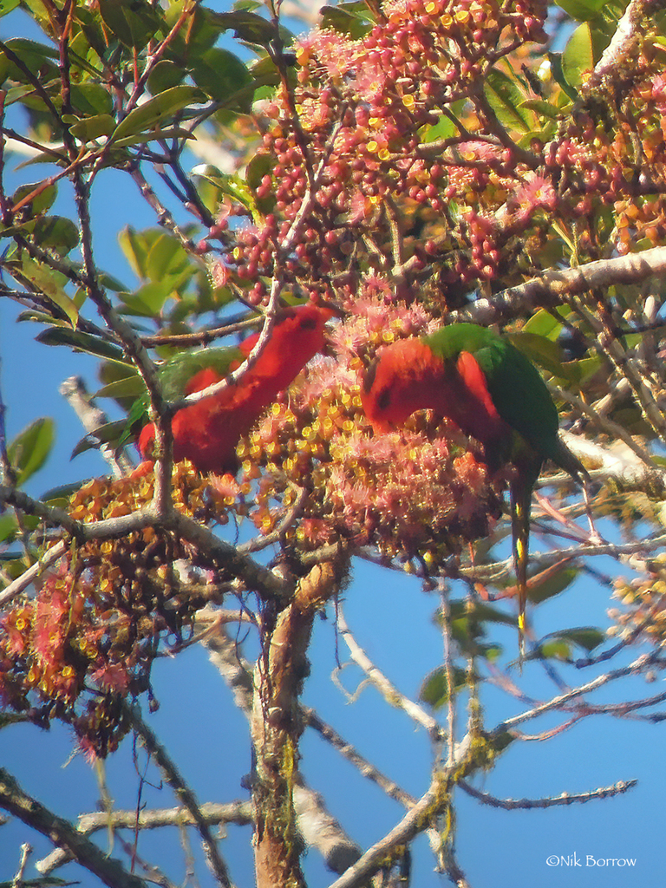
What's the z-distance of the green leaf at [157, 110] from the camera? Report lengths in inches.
The camera is 27.4 in from the green leaf at [157, 110].
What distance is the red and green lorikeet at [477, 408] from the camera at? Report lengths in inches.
I'd say 33.9 in.
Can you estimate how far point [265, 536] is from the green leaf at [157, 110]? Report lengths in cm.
Estimated: 26.6 cm.
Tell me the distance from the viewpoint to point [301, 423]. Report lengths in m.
About 0.809 m from the camera.
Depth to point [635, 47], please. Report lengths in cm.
About 78.8 cm.
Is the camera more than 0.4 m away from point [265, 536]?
yes
